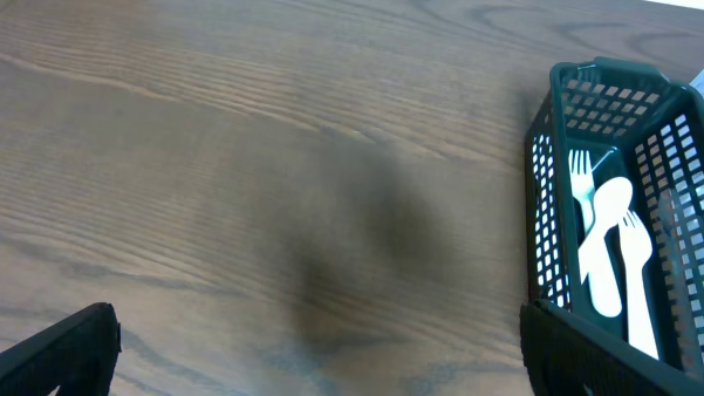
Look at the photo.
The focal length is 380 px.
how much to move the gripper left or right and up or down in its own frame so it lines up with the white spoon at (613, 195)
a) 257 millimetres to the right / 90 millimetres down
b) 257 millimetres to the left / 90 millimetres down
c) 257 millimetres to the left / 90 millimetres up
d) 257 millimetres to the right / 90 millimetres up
a
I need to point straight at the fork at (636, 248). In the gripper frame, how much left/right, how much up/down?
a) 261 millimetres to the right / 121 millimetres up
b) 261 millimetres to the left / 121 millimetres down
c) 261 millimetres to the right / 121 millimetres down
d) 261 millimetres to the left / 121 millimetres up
c
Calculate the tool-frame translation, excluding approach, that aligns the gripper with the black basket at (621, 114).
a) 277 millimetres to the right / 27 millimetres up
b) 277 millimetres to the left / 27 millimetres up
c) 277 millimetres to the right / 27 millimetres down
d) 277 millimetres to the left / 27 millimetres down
c
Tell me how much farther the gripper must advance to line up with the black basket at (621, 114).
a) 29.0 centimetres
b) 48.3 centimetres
a
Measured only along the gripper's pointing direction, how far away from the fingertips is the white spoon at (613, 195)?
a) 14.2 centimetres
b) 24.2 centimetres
b
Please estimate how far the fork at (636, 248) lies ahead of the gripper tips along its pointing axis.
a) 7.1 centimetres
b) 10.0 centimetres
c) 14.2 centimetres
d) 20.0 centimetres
d
